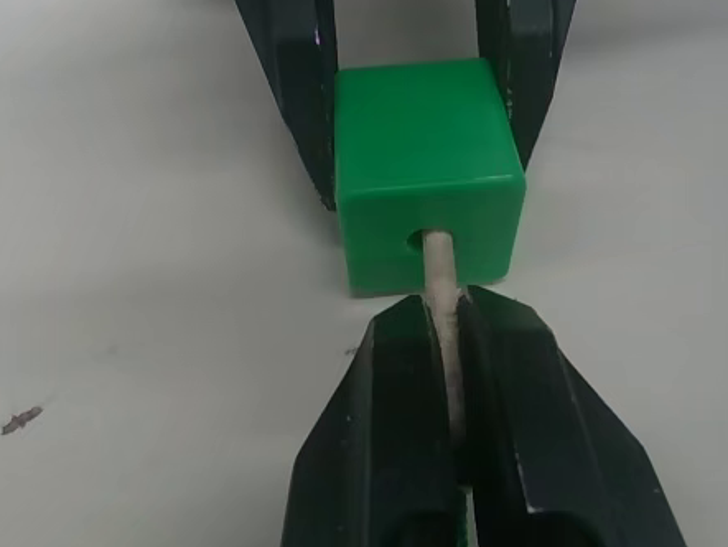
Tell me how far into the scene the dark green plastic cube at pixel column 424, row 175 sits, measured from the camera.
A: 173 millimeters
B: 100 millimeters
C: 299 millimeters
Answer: B
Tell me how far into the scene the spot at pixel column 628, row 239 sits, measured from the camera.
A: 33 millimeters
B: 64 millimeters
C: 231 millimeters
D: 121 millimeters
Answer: D
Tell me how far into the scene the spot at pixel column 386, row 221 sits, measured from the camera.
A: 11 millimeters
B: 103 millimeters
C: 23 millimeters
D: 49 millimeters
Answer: B
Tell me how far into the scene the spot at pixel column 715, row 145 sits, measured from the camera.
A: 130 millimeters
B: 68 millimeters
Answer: A
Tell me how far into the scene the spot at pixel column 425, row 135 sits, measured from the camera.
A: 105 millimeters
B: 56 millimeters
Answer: A
